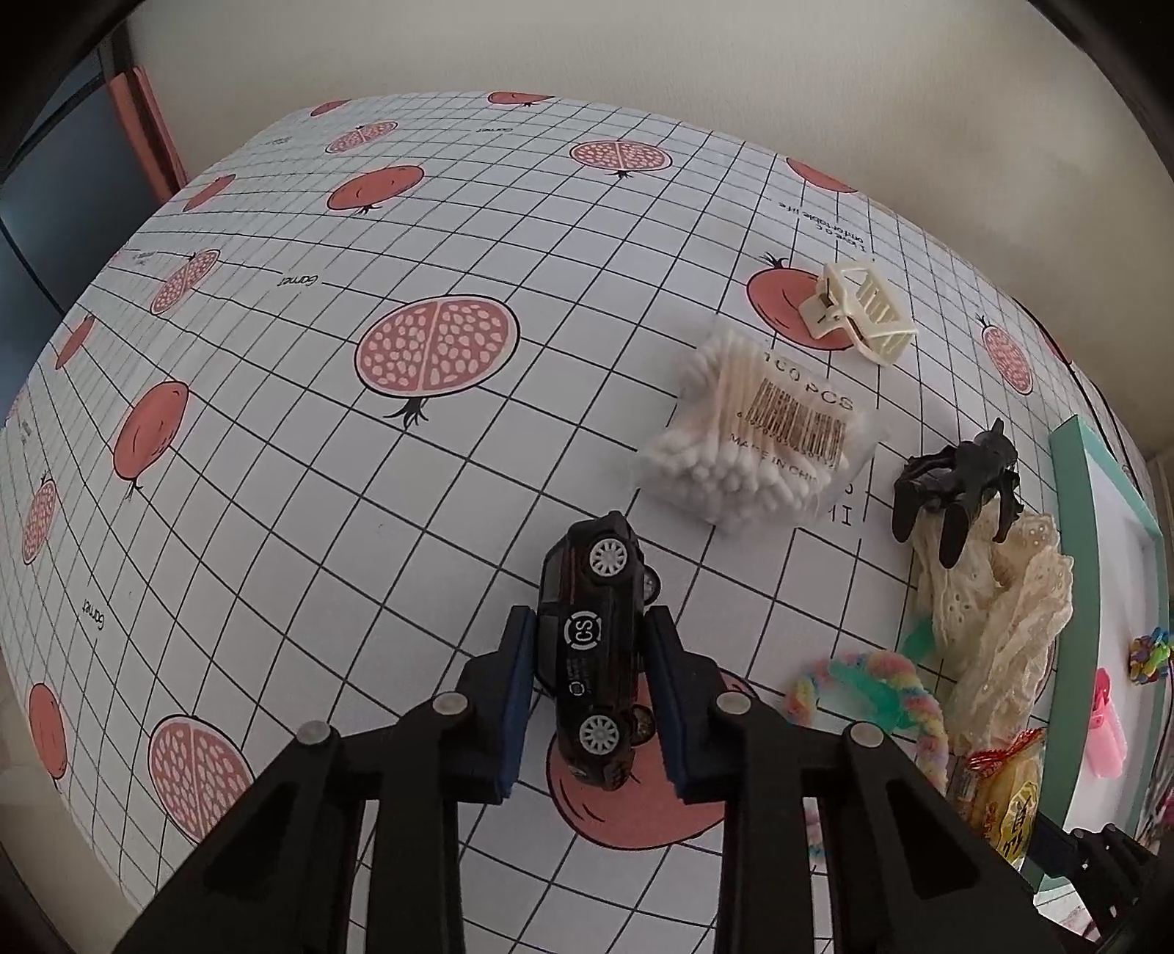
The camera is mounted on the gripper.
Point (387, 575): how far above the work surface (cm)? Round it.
0 centimeters
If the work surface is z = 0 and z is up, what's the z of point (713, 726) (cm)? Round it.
6 centimeters
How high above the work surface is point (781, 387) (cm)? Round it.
3 centimeters
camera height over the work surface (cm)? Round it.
14 centimeters
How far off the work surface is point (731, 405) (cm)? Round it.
3 centimeters
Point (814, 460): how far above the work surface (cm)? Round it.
4 centimeters
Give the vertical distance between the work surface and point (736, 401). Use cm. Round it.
3 centimeters
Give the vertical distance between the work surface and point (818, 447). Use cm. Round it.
3 centimeters
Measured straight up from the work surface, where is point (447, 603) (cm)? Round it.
0 centimeters
